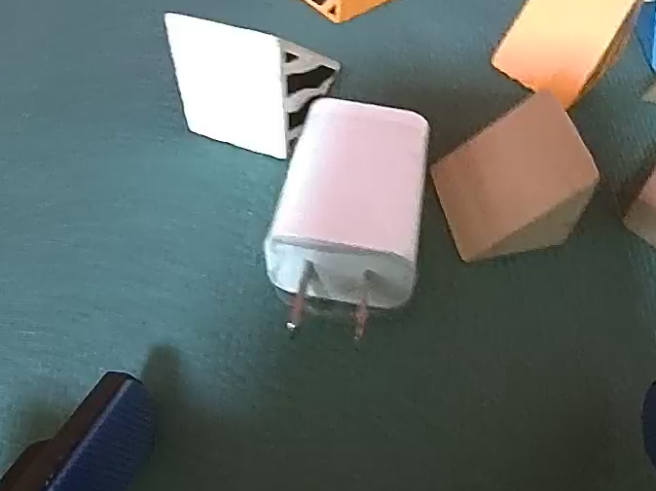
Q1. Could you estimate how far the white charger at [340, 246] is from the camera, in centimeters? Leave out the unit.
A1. 11.4

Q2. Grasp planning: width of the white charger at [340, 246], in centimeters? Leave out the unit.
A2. 2.8

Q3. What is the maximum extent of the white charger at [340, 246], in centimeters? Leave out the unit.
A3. 4.6

